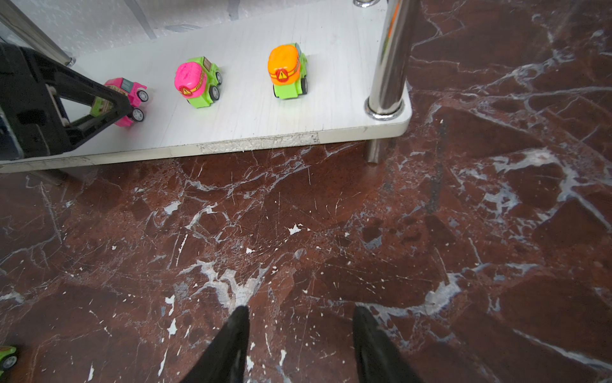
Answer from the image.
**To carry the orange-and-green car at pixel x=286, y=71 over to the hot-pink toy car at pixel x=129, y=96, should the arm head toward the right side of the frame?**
No

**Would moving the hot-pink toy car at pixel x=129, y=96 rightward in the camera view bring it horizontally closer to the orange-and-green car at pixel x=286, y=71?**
Yes

